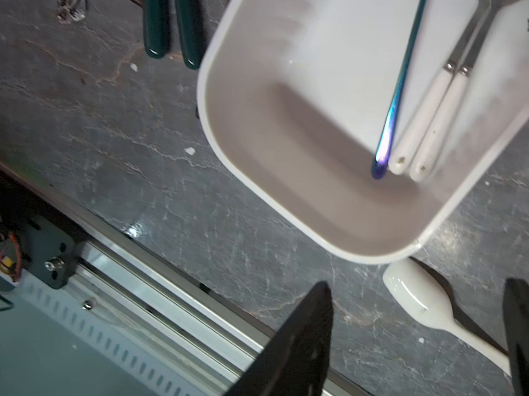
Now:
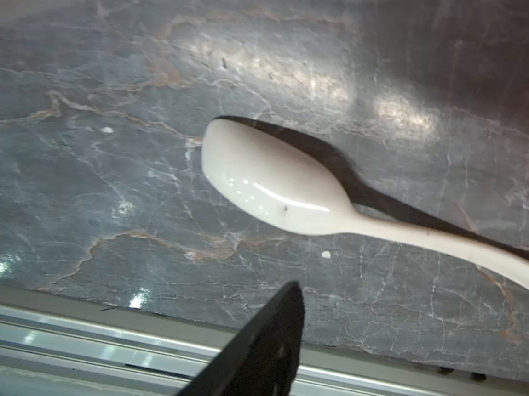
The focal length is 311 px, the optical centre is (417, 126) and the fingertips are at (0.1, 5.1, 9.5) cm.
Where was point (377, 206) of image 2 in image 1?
[460, 319]
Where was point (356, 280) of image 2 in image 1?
[431, 362]
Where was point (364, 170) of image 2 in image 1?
[460, 298]
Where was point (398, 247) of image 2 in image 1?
[463, 348]
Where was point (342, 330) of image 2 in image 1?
out of view
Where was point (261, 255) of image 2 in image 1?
[385, 330]
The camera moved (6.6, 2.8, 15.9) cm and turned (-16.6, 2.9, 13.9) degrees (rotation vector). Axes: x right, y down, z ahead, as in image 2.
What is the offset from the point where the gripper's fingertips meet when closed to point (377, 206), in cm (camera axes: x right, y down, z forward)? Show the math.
In image 1: (460, 319)
Lens distortion: small
Without the rotation = (460, 319) rotated by (16.6, -2.9, -13.9) degrees = (470, 199)
Disparity in x = 470 - 377 = 93 px
Pixels from centre = 470 - 417 = 53 px
Depth = (focal length · move right - pixels from centre · move ahead) / disparity = (311 · 6.6 - 53 · 15.9) / 93 = (2052.6 - 842.7) / 93 = 1209.9 / 93 = 13.0 cm
Right of the camera ≈ -1.7 cm
Down from the camera ≈ 3.1 cm
Offset = (right, down, depth) - fingertips = (-1.7, 3.1, 13.0) - (0.1, 5.1, 9.5) = (-1.8, -2.0, 3.5) cm
Between the fingers? no
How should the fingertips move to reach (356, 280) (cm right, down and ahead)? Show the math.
In image 1: (431, 362)
Lens distortion: small
Without the rotation = (431, 362) rotated by (16.6, -2.9, -13.9) degrees = (452, 236)
Disparity in x = 452 - 356 = 96 px
Pixels from centre = 452 - 417 = 35 px
Depth = (focal length · move right - pixels from centre · move ahead) / disparity = (311 · 6.6 - 35 · 15.9) / 96 = (2052.6 - 556.5) / 96 = 1496.1 / 96 = 15.6 cm
Right of the camera ≈ -3.1 cm
Down from the camera ≈ 7.2 cm
Offset = (right, down, depth) - fingertips = (-3.1, 7.2, 15.6) - (0.1, 5.1, 9.5) = (-3.2, 2.1, 6.1) cm
Between the fingers? no
